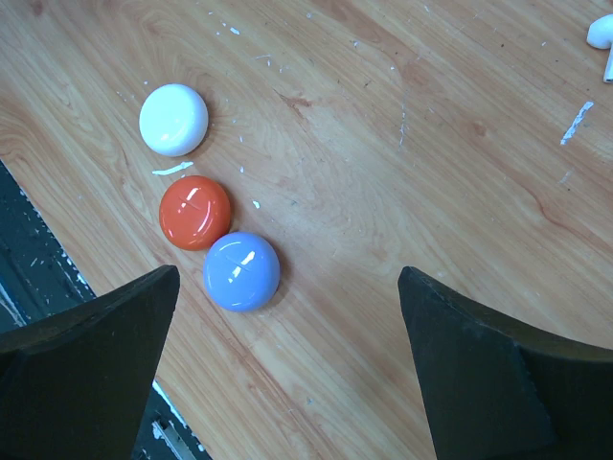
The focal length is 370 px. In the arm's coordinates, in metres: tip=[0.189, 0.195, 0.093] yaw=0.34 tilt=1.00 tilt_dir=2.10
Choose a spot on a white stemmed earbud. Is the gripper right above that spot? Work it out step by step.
White stemmed earbud: pixel (597, 37)
Where the gripper would land: (330, 274)
Error right in the image ≈ 0.144 m
Error up in the image ≈ 0.122 m
Image right, in the arm's axes = (cos(yaw), sin(yaw)) = (cos(0.34), sin(0.34)) = (0.943, 0.333)
Image up, in the arm's axes = (-sin(yaw), cos(yaw)) = (-0.333, 0.943)
Move = error right × image right + error up × image up = 0.144 × (0.943, 0.333) + 0.122 × (-0.333, 0.943) = (0.095, 0.163) m
Goal = tip + move = (0.189, 0.195) + (0.095, 0.163) = (0.284, 0.358) m
Distance to move = √(0.095² + 0.163²) = 0.189 m
Lined up (within 0.02 m)? 0.189 ≥ 0.02, so no
